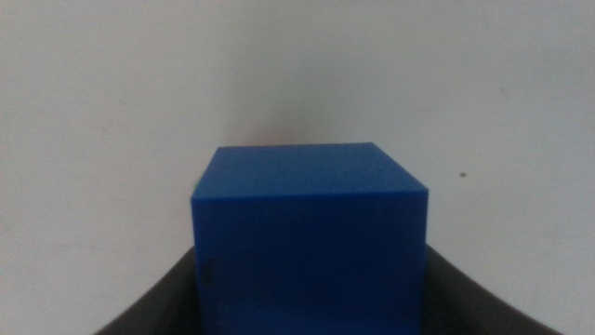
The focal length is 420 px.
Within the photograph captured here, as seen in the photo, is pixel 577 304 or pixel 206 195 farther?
pixel 577 304

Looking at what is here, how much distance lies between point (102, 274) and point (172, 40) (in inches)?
6.03

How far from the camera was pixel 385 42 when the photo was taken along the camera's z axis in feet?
0.891

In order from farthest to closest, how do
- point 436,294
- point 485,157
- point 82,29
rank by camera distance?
1. point 485,157
2. point 82,29
3. point 436,294

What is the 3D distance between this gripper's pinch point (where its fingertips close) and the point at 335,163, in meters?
0.055

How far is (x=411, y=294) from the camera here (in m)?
0.110

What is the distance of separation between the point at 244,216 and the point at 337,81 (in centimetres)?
18.9

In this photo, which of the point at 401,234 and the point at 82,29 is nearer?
the point at 401,234

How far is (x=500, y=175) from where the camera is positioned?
0.285m

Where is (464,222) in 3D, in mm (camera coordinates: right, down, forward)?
(110, 36, 286)

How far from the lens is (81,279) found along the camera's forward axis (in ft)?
0.873

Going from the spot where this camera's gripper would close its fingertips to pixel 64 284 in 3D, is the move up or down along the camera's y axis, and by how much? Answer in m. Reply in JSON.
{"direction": "down", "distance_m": 0.043}

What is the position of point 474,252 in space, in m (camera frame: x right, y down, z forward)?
(0.118, 0.057, 0.288)

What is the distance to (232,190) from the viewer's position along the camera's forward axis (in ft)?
0.353

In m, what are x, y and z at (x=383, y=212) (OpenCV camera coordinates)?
(0.021, 0.011, 0.109)

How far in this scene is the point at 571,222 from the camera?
29.3cm

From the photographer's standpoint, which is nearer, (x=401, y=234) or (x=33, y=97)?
(x=401, y=234)

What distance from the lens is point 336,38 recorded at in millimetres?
269

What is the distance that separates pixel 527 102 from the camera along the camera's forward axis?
0.283m

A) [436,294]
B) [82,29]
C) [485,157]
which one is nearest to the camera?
[436,294]

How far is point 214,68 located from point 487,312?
223mm

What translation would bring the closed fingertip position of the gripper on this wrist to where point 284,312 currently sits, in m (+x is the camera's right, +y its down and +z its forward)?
(-0.008, 0.005, -0.018)

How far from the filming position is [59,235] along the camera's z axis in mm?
263

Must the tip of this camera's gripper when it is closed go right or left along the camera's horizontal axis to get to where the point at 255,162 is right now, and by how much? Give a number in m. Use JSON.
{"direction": "left", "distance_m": 0.022}

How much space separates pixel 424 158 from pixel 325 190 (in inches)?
7.38

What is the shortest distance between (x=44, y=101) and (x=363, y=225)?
234mm

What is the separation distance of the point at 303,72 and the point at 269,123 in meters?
0.039
